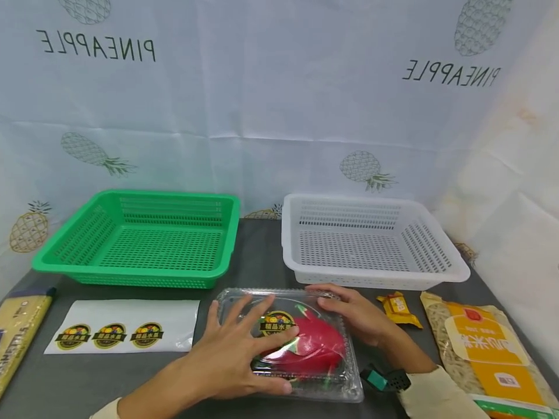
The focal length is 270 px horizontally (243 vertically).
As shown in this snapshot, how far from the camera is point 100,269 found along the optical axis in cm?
48.1

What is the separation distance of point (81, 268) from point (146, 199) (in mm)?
236

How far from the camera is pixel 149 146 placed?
22.27 inches

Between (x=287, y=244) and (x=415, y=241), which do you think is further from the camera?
(x=415, y=241)

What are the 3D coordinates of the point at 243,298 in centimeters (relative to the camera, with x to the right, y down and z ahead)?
(-5.6, 15.4, 41.4)

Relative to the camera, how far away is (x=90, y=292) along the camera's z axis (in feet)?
1.672

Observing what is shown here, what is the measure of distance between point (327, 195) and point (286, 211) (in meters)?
0.140

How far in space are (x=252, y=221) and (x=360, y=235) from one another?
291mm

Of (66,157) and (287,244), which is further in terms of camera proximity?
(66,157)

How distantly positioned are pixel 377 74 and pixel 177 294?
61.1cm

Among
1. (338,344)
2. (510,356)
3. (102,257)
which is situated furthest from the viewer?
(102,257)

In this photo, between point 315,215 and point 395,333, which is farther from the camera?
point 315,215

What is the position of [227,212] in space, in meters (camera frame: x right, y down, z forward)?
(-0.122, 0.007, 0.622)

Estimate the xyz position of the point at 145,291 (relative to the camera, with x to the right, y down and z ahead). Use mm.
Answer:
(-271, 186, 531)

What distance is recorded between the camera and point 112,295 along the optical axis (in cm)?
52.0

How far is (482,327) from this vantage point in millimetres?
499

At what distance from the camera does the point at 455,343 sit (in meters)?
0.478

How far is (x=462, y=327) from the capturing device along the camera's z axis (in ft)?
1.630

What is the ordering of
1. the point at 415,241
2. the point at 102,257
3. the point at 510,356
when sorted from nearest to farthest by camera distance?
1. the point at 510,356
2. the point at 102,257
3. the point at 415,241

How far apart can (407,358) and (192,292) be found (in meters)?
0.392

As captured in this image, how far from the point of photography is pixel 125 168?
24.05 inches

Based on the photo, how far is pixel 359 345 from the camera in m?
0.439

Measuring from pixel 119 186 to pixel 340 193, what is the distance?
1.839 ft
